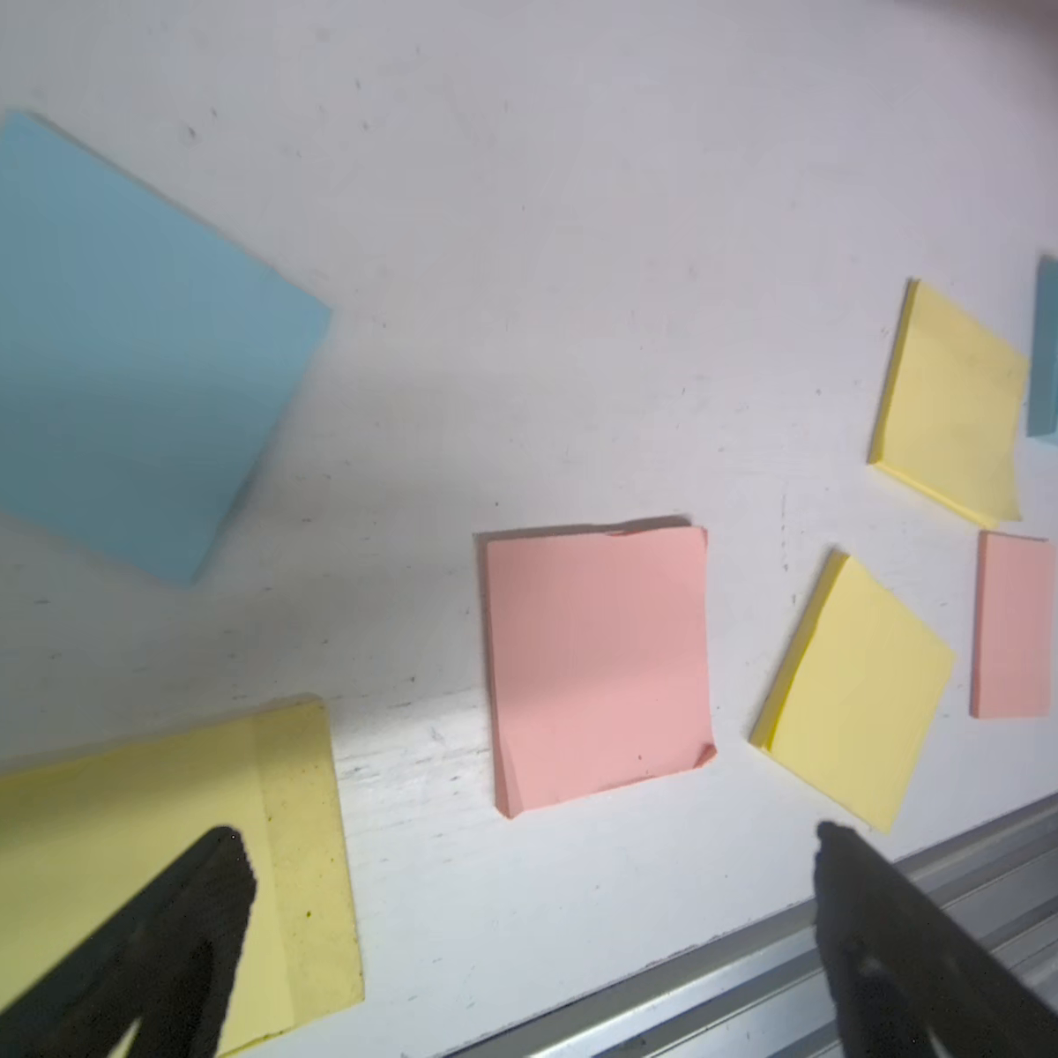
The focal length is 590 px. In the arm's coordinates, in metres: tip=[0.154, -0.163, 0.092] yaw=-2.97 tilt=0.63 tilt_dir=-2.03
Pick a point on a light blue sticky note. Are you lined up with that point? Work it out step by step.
Light blue sticky note: at (82, 350)
Where the gripper would land, going straight down: (432, 714)
Offset right in the image ≈ -0.084 m
Offset up in the image ≈ 0.090 m
Image right, in the arm's axes = (cos(yaw), sin(yaw)) = (cos(-2.97), sin(-2.97)) = (-0.985, -0.171)
Image up, in the arm's axes = (-sin(yaw), cos(yaw)) = (0.171, -0.985)
Move = offset right × image right + offset up × image up = -0.084 × (-0.985, -0.171) + 0.090 × (0.171, -0.985) = (0.098, -0.074) m
New position = tip + move = (0.154, -0.163) + (0.098, -0.074) = (0.252, -0.237) m
Length of the move = √(0.098² + (-0.074)²) = 0.123 m
Lined up (within 0.02 m)? 0.123 ≥ 0.02, so no
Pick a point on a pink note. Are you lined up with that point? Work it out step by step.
Pink note: at (593, 600)
Where the gripper would land, going straight down: (432, 714)
Offset right in the image ≈ 0.051 m
Offset up in the image ≈ 0.030 m
Image right, in the arm's axes = (cos(yaw), sin(yaw)) = (cos(-2.97), sin(-2.97)) = (-0.985, -0.171)
Image up, in the arm's axes = (-sin(yaw), cos(yaw)) = (0.171, -0.985)
Move = offset right × image right + offset up × image up = 0.051 × (-0.985, -0.171) + 0.030 × (0.171, -0.985) = (-0.045, -0.038) m
New position = tip + move = (0.154, -0.163) + (-0.045, -0.038) = (0.109, -0.201) m
Length of the move = √((-0.045)² + (-0.038)²) = 0.059 m
Lined up (within 0.02 m)? 0.059 ≥ 0.02, so no
